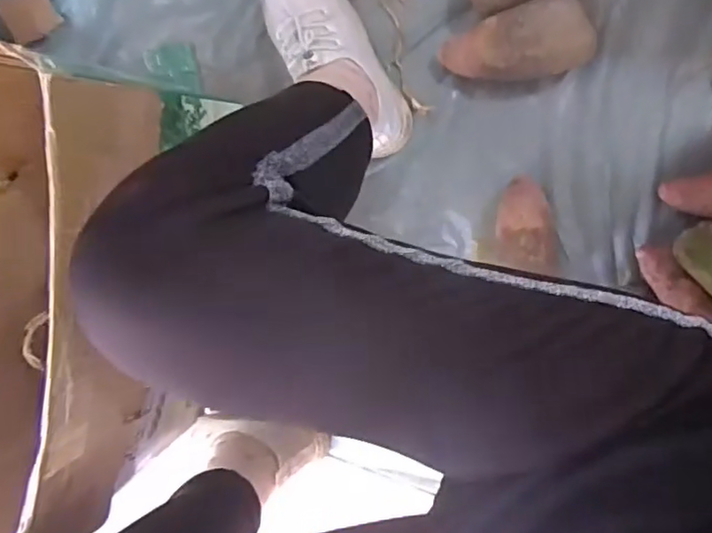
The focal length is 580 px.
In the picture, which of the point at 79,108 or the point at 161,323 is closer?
the point at 161,323

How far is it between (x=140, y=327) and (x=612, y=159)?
1.719 feet

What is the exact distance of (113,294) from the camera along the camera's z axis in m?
0.310

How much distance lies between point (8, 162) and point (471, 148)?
17.51 inches

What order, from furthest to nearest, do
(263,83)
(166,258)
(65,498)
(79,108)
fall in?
(263,83), (65,498), (79,108), (166,258)

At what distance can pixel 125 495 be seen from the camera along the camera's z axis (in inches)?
23.39

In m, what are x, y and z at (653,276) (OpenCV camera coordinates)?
(0.329, 0.011, 0.599)

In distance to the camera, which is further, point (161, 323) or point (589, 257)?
point (589, 257)

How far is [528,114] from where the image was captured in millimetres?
631

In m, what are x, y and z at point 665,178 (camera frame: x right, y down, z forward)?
(0.354, -0.101, 0.607)

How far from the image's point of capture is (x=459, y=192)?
66.7 cm

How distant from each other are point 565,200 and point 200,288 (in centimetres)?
46.2

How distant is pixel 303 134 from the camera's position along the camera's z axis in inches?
14.88

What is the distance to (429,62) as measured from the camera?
25.43 inches

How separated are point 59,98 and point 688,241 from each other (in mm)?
541

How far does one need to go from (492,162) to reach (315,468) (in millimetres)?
429

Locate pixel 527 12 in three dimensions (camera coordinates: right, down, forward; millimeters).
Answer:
(176, -260, 547)

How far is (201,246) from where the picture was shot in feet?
1.033

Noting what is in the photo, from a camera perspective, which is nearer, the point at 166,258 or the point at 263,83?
the point at 166,258

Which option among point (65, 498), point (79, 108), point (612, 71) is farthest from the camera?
point (612, 71)

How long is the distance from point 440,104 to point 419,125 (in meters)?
0.035

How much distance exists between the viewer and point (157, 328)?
0.317 m

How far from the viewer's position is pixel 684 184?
22.45 inches
